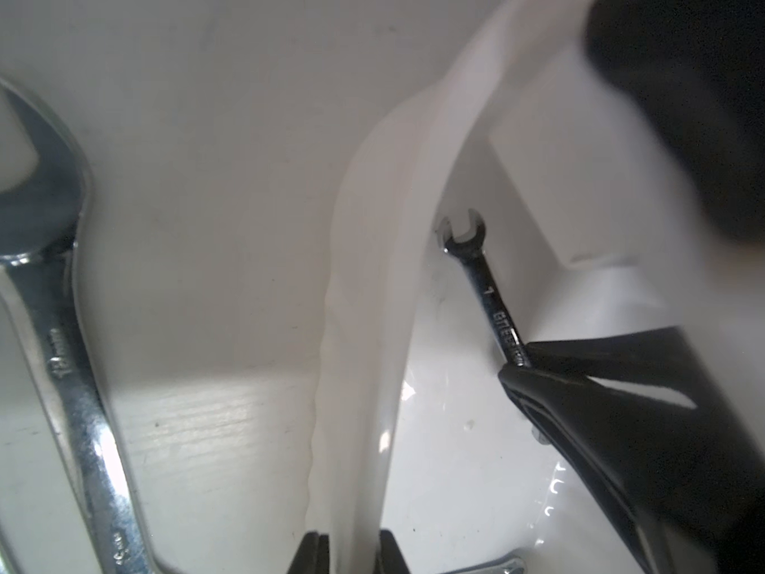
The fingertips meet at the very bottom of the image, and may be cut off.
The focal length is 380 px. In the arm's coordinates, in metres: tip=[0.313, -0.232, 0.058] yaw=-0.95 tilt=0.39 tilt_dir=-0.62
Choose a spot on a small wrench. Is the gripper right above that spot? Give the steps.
Small wrench: pixel (506, 569)
Going straight down, the gripper lands at: (305, 439)
Error right in the image ≈ 0.099 m
Error up in the image ≈ -0.093 m
Image right, in the arm's axes = (cos(yaw), sin(yaw)) = (cos(-0.95), sin(-0.95)) = (0.582, -0.813)
Image up, in the arm's axes = (-sin(yaw), cos(yaw)) = (0.813, 0.582)
Move = error right × image right + error up × image up = 0.099 × (0.582, -0.813) + (-0.093) × (0.813, 0.582) = (-0.018, -0.135) m
Goal = tip + move = (0.313, -0.232) + (-0.018, -0.135) = (0.295, -0.367) m
Distance to move = √((-0.018)² + (-0.135)²) = 0.136 m
Lined up (within 0.02 m)? 0.136 ≥ 0.02, so no
